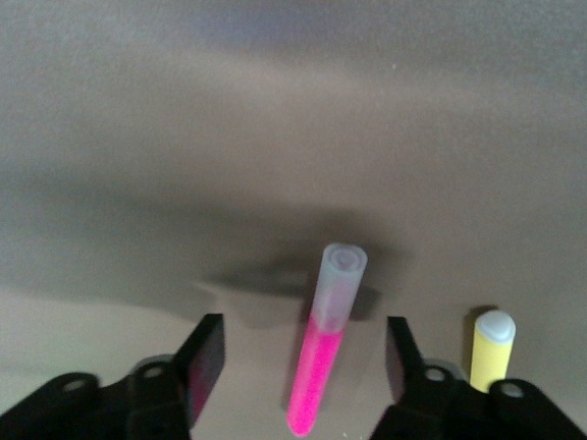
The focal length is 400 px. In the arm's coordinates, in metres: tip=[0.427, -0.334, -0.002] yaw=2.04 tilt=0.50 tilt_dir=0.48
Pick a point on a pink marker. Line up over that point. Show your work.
Pink marker: pixel (321, 369)
Spot straight below the gripper: (304, 348)
Gap right in the picture: about 0.006 m
Gap up in the picture: about -0.012 m
Picture right, in the arm's axes = (cos(yaw), sin(yaw)) = (cos(2.04), sin(2.04)) = (-0.452, 0.892)
Picture up, in the arm's axes = (-sin(yaw), cos(yaw)) = (-0.892, -0.452)
Move = gap right * picture right + gap up * picture up = 0.006 * (-0.452, 0.892) + (-0.012) * (-0.892, -0.452) = (0.008, 0.011) m
Target = tip + move = (0.427, -0.334) + (0.008, 0.011) = (0.435, -0.323) m
Distance to move = sqrt(0.008^2 + 0.011^2) = 0.014 m
Lined up before the move (within 0.02 m)? 0.014 < 0.02, so yes
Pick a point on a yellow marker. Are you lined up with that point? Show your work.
Yellow marker: pixel (492, 353)
Spot straight below the gripper: (304, 348)
Gap right in the picture: about 0.079 m
Gap up in the picture: about -0.004 m
Picture right, in the arm's axes = (cos(yaw), sin(yaw)) = (cos(2.04), sin(2.04)) = (-0.452, 0.892)
Picture up, in the arm's axes = (-sin(yaw), cos(yaw)) = (-0.892, -0.452)
Move = gap right * picture right + gap up * picture up = 0.079 * (-0.452, 0.892) + (-0.004) * (-0.892, -0.452) = (-0.032, 0.072) m
Target = tip + move = (0.427, -0.334) + (-0.032, 0.072) = (0.395, -0.262) m
Distance to move = sqrt((-0.032)^2 + 0.072^2) = 0.079 m
Lined up (within 0.02 m)? 0.079 >= 0.02, so no
